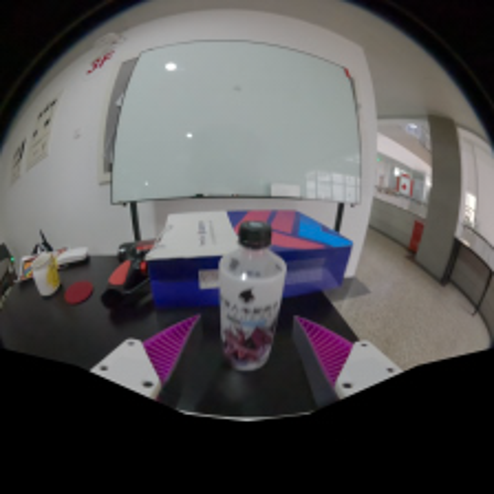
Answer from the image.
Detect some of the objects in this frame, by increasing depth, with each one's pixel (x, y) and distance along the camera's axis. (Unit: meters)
1. clear plastic bottle: [252, 278], 0.166 m
2. blue cardboard box: [184, 263], 0.312 m
3. red black power tool: [129, 283], 0.320 m
4. glass whiteboard: [197, 117], 0.644 m

